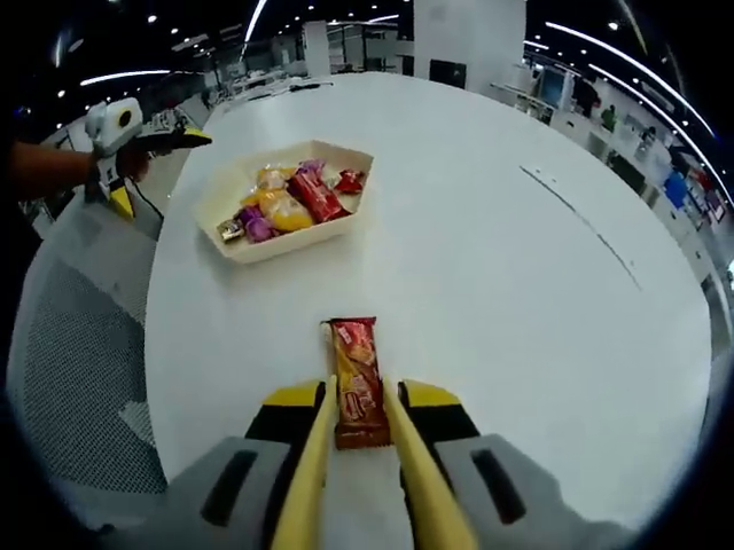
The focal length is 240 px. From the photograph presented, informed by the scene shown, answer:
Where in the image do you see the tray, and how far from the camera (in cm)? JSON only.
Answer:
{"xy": [301, 238], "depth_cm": 19.6}

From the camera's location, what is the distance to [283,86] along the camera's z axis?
941 mm

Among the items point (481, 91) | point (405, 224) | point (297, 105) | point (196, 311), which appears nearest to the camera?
point (196, 311)

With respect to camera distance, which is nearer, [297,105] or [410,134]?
[410,134]

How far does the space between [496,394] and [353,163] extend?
28.3 centimetres

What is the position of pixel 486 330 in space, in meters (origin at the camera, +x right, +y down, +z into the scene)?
(0.093, 0.040, 0.163)

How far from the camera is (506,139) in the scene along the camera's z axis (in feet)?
1.339

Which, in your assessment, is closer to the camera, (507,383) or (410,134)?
(507,383)

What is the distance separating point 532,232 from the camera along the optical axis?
22.6cm

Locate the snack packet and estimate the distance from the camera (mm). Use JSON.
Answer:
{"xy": [357, 382], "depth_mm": 131}

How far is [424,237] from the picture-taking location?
0.730 feet

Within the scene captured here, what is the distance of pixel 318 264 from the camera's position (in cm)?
20.8

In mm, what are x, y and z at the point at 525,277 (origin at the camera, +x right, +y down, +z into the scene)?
(151, 0, 189)

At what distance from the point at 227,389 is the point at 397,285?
0.155 m

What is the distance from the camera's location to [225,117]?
705 millimetres

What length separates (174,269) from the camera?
8.46 inches

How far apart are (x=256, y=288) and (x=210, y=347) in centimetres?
6.6

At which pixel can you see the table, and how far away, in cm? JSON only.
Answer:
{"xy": [493, 287], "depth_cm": 18.6}

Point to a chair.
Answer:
(80,344)

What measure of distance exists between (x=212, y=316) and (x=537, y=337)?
0.897 feet

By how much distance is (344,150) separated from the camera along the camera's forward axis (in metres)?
0.278
